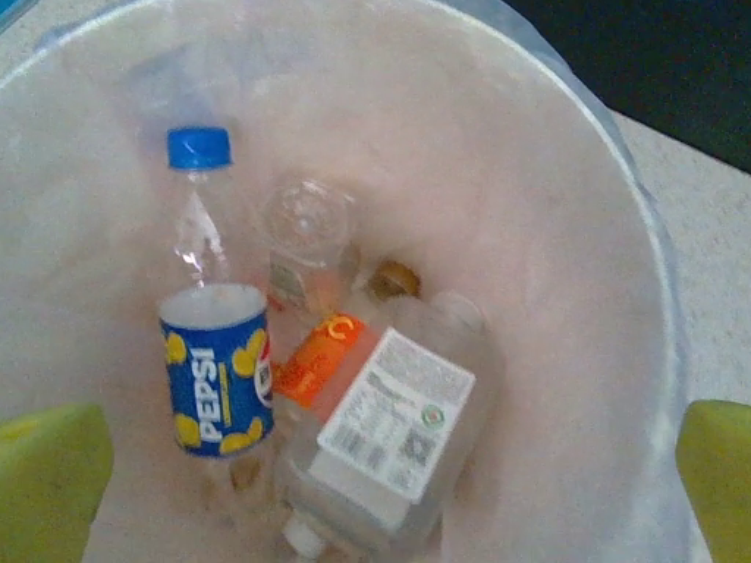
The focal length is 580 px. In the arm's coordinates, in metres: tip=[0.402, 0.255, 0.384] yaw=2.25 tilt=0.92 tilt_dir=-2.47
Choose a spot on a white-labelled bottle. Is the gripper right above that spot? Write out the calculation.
White-labelled bottle: pixel (389, 424)
Going straight down, the gripper lands at: (385, 480)
Offset right in the image ~ 0.003 m
Offset up in the image ~ 0.029 m
Image right, in the arm's axes = (cos(yaw), sin(yaw)) = (cos(2.25), sin(2.25)) = (-0.628, 0.778)
Image up, in the arm's axes = (-sin(yaw), cos(yaw)) = (-0.778, -0.628)
Move = offset right * image right + offset up * image up = 0.003 * (-0.628, 0.778) + 0.029 * (-0.778, -0.628) = (-0.024, -0.016) m
New position = tip + move = (0.402, 0.255) + (-0.024, -0.016) = (0.378, 0.239) m
Length of the move = sqrt((-0.024)**2 + (-0.016)**2) = 0.029 m
Lined up (within 0.02 m)? 0.029 >= 0.02, so no
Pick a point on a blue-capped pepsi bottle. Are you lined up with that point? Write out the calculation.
Blue-capped pepsi bottle: pixel (213, 358)
Going straight down, the gripper lands at: (385, 480)
Offset right in the image ~ -0.087 m
Offset up in the image ~ 0.056 m
Image right, in the arm's axes = (cos(yaw), sin(yaw)) = (cos(2.25), sin(2.25)) = (-0.628, 0.778)
Image up, in the arm's axes = (-sin(yaw), cos(yaw)) = (-0.778, -0.628)
Move = offset right * image right + offset up * image up = -0.087 * (-0.628, 0.778) + 0.056 * (-0.778, -0.628) = (0.011, -0.103) m
New position = tip + move = (0.402, 0.255) + (0.011, -0.103) = (0.413, 0.152) m
Length of the move = sqrt(0.011**2 + (-0.103)**2) = 0.104 m
Lined up (within 0.02 m)? 0.104 >= 0.02, so no
